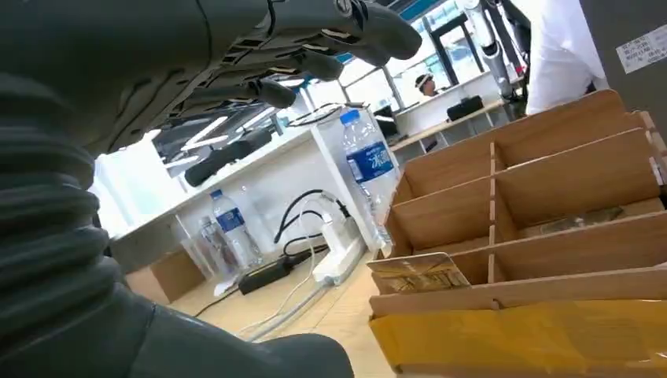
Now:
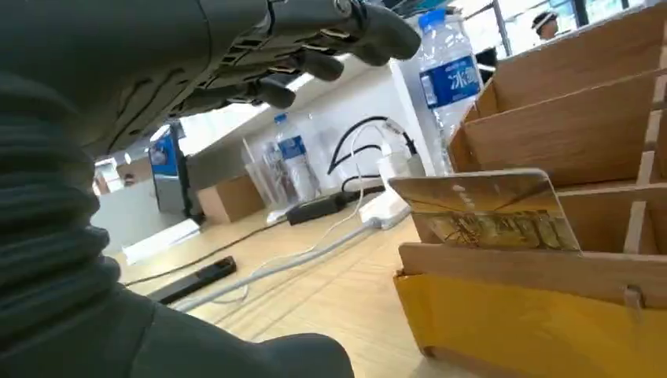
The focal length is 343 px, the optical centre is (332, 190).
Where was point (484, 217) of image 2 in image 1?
[421, 275]
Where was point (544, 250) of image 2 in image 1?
[453, 288]
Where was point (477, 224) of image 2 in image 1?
[417, 279]
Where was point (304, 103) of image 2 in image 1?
[238, 176]
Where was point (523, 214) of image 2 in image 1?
[440, 272]
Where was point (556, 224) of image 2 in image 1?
[456, 274]
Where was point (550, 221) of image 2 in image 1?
[453, 273]
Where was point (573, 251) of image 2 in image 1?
[467, 286]
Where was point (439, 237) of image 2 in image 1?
[395, 289]
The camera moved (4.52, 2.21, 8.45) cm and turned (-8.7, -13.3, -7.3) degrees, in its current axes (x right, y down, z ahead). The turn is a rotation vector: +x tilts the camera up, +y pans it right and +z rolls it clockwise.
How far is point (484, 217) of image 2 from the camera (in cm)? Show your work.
In image 1: (421, 275)
Lens distortion: small
Without the rotation = (421, 275) rotated by (8.7, 13.3, 7.3) degrees = (500, 243)
Parallax in y = 243 − 217 = 26 px
Pixels from centre = 243 − 190 = 53 px
Depth = (focal length × move down − pixels from centre × move ahead) ÷ parallax = (343 × 2.21 − 53 × 8.45) ÷ 26 = (758.03 − 447.85) ÷ 26 = 310.18 ÷ 26 = 11.9 cm
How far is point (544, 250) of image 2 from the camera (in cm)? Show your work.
In image 1: (453, 288)
Lens distortion: small
Without the rotation = (453, 288) rotated by (8.7, 13.3, 7.3) degrees = (534, 262)
Parallax in y = 262 − 250 = 12 px
Pixels from centre = 262 − 190 = 72 px
Depth = (focal length × move down − pixels from centre × move ahead) ÷ parallax = (343 × 2.21 − 72 × 8.45) ÷ 12 = (758.03 − 608.4) ÷ 12 = 149.63 ÷ 12 = 12.5 cm
